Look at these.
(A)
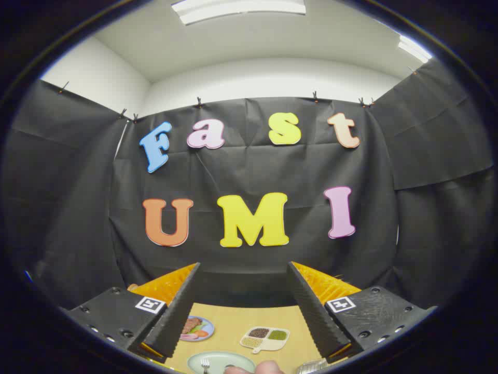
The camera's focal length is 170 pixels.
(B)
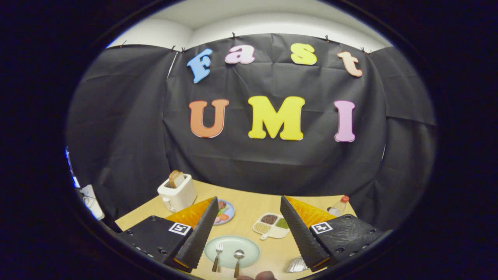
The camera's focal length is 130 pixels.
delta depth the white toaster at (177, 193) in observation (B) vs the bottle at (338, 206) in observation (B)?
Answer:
About 72 millimeters.
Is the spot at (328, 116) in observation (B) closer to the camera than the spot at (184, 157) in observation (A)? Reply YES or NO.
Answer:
YES.
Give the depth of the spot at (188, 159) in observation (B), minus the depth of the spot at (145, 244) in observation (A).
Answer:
130 millimeters.
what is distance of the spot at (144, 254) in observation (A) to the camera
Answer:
About 758 millimeters.
